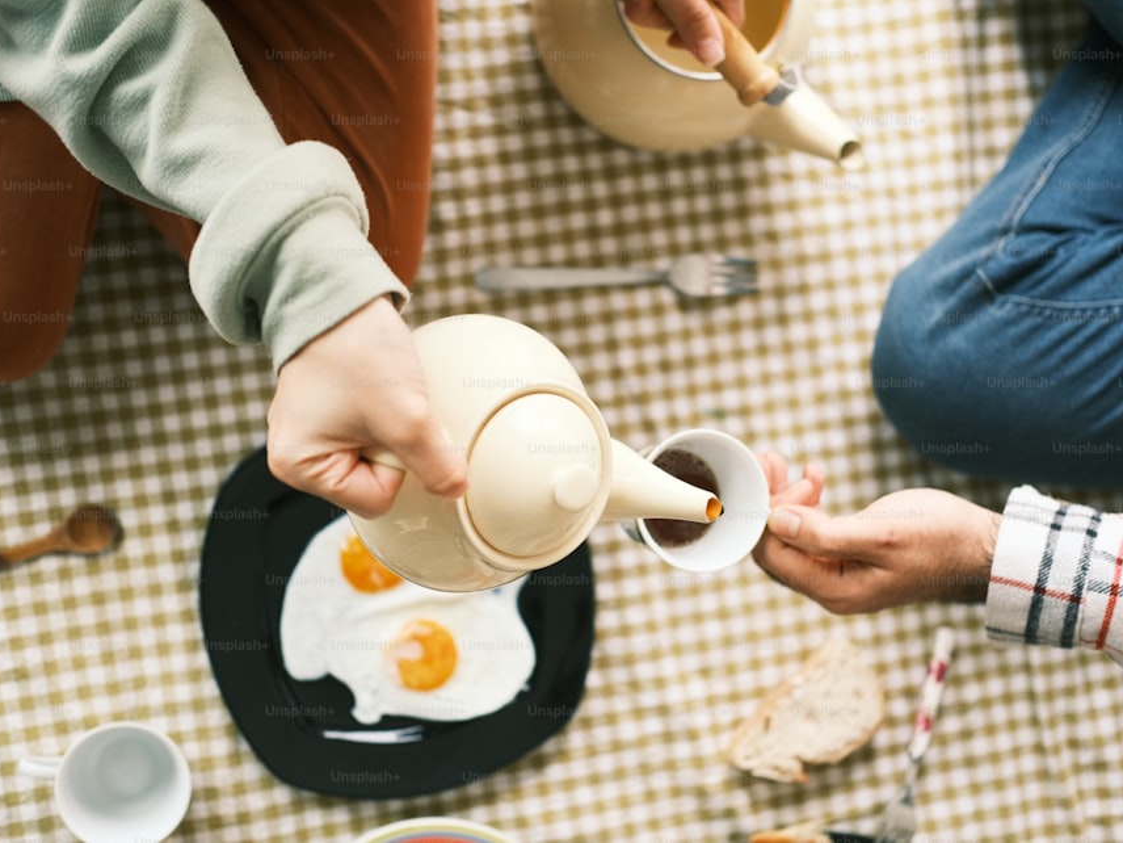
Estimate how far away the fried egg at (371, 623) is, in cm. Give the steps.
Opposite edges: (280, 643), (534, 643)
Real size ~ 22.3 cm
Size in the image = 534 - 280 = 254 px
Focal length ~ 1060 px
Depth = focal length * real size / size in the image = 1060 * 22.3 / 254 = 93.1 cm
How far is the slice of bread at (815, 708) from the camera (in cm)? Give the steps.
Opposite edges: (737, 769), (864, 653)
Real size ~ 15.8 cm
Size in the image = sqrt((864 - 737)**2 + (769 - 653)**2) = 172 px
Depth = focal length * real size / size in the image = 1060 * 15.8 / 172 = 97.4 cm
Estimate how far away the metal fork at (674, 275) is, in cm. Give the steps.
Opposite edges: (474, 276), (757, 275)
Real size ~ 26.4 cm
Size in the image = sqrt((757 - 474)**2 + (276 - 275)**2) = 283 px
Depth = focal length * real size / size in the image = 1060 * 26.4 / 283 = 98.9 cm
